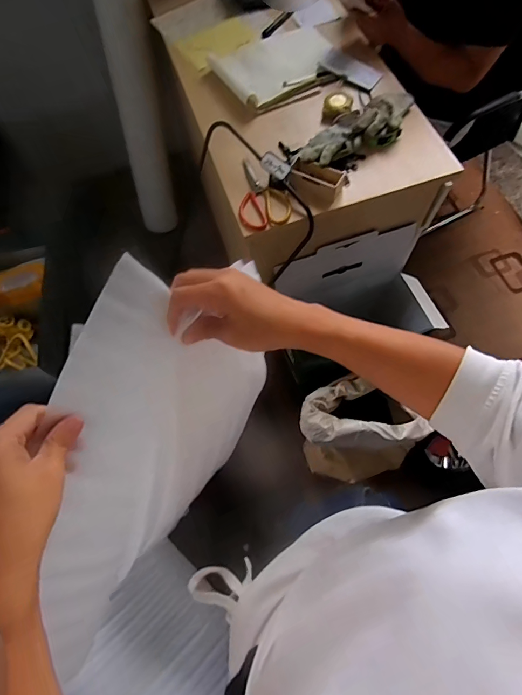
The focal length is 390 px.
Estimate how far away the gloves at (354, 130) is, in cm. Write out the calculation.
Edges: (295, 161), (408, 95)
Physical size ≈ 28.6 cm
Size in pixels = √((408 − 295)² + (161 − 95)²) = 131 px
Depth = focal length × physical size ÷ size in pixels = 390 × 28.6 ÷ 131 = 85.1 cm
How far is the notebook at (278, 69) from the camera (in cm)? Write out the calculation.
Edges: (226, 86), (332, 47)
Physical size ≈ 27.6 cm
Size in pixels = √((332 − 226)² + (86 − 47)²) = 113 px
Depth = focal length × physical size ÷ size in pixels = 390 × 27.6 ÷ 113 = 95.3 cm
